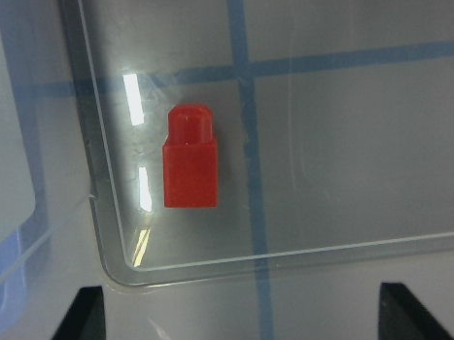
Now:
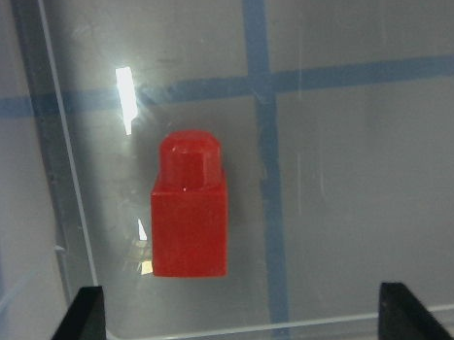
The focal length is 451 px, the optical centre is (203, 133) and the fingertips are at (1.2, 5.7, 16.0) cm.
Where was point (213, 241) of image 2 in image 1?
[207, 180]
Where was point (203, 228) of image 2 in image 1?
[200, 172]
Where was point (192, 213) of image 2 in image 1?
[192, 161]
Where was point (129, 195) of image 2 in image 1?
[145, 154]
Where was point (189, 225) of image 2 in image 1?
[190, 170]
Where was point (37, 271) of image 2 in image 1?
[74, 214]
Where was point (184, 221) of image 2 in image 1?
[186, 167]
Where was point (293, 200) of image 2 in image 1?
[268, 158]
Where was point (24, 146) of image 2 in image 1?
[69, 117]
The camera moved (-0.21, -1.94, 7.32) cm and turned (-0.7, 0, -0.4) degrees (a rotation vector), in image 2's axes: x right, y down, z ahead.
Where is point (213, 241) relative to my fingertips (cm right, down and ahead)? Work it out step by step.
Same point in image 1: (207, 180)
Lens distortion: small
Corrected for the turn = (207, 180) rotated by (0.7, 0, 0.4) degrees = (207, 174)
Parallax in y = 174 − 241 = -67 px
Pixels from centre = 174 − 133 = 41 px
Depth = (focal length × move down − pixels from centre × move ahead) ÷ parallax = (451 × (-1.94) − 41 × 7.32) ÷ (-67) = (-874.94 − 300.12) ÷ (-67) = -1175.06 ÷ (-67) = 17.5 cm
Right of the camera = (x − centre x) × depth ÷ focal length = (213 − 203) × 17.5 ÷ 451 = 0.4 cm
Down from the camera = (y − centre y) × depth ÷ focal length = (241 − 133) × 17.5 ÷ 451 = 4.2 cm
Offset = (right, down, depth) − fingertips = (0.4, 4.2, 17.5) − (1.2, 5.7, 16.0) = (-0.8, -1.5, 1.5) cm
Is that point where the fingertips would close? no
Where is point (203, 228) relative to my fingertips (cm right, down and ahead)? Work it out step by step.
Same point in image 1: (200, 172)
Lens distortion: small
Corrected for the turn = (200, 172) rotated by (0.7, 0, 0.4) degrees = (200, 166)
Parallax in y = 166 − 228 = -62 px
Pixels from centre = 166 − 133 = 33 px
Depth = (focal length × move down − pixels from centre × move ahead) ÷ parallax = (451 × (-1.94) − 33 × 7.32) ÷ (-62) = (-874.94 − 241.56) ÷ (-62) = -1116.5 ÷ (-62) = 18.0 cm
Right of the camera = (x − centre x) × depth ÷ focal length = (203 − 203) × 18.0 ÷ 451 = 0.0 cm
Down from the camera = (y − centre y) × depth ÷ focal length = (228 − 133) × 18.0 ÷ 451 = 3.8 cm
Offset = (right, down, depth) − fingertips = (0.0, 3.8, 18.0) − (1.2, 5.7, 16.0) = (-1.2, -1.9, 2.0) cm
Is that point where the fingertips would close? no
